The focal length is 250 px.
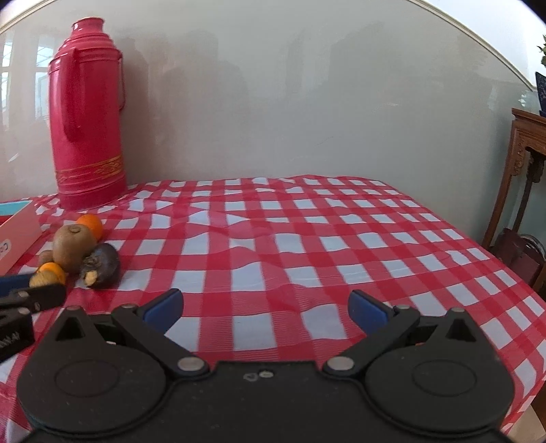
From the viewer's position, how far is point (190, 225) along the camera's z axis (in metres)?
0.32

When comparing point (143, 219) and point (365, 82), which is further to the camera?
point (365, 82)

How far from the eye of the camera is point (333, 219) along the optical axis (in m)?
0.35

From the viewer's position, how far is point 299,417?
4.0 centimetres

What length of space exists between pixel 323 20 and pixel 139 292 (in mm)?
598

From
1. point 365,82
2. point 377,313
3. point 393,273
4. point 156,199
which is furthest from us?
point 365,82

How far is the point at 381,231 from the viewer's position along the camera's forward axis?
1.074 feet

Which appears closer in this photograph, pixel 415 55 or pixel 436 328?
pixel 436 328

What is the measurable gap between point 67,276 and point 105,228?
4.44 inches

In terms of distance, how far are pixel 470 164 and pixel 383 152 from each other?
383 mm

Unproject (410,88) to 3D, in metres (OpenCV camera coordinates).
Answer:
(0.360, -0.359, 0.488)

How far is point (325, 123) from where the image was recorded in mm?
511

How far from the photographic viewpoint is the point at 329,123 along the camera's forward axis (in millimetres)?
512

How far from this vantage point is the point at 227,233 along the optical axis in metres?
0.30

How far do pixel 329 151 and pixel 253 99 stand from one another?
0.20 m

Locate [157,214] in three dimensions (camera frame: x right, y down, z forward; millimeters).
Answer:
(-157, -24, 340)

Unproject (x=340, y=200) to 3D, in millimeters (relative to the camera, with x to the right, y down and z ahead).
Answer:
(125, -52, 423)

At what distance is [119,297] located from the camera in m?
0.20

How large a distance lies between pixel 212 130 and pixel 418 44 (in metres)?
0.58

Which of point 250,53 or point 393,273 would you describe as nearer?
point 393,273

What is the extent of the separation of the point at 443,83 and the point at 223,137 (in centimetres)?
61.8

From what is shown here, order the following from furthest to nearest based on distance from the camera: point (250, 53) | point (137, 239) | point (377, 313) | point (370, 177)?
point (370, 177) > point (250, 53) > point (137, 239) > point (377, 313)

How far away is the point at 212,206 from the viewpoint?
0.38 metres
